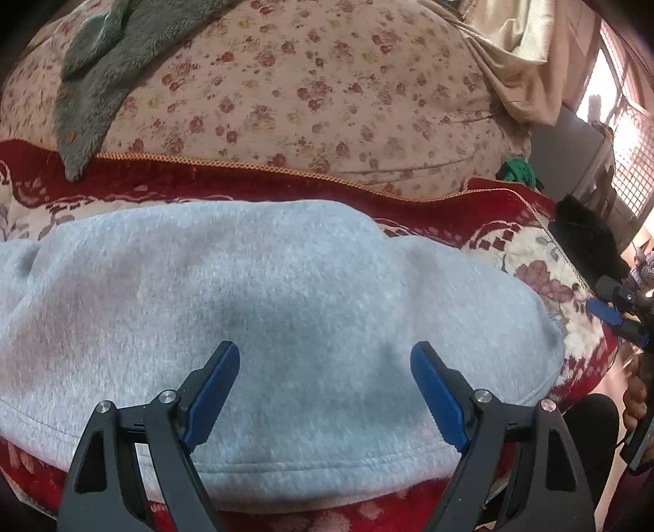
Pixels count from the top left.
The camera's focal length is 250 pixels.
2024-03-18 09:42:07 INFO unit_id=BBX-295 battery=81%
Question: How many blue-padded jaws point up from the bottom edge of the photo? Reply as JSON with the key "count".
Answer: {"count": 2}

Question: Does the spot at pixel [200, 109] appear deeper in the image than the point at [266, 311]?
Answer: Yes.

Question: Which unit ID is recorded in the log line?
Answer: BBX-295

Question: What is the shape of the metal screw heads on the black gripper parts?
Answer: Round

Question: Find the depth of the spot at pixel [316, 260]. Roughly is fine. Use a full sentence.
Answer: In this image, the depth of the spot at pixel [316, 260] is roughly 179 mm.

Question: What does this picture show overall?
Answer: A gripper with two blue-padded jaws is held over a light grey piece of fabric lying on patterned bedding, with another hand-held gripper at the right edge.

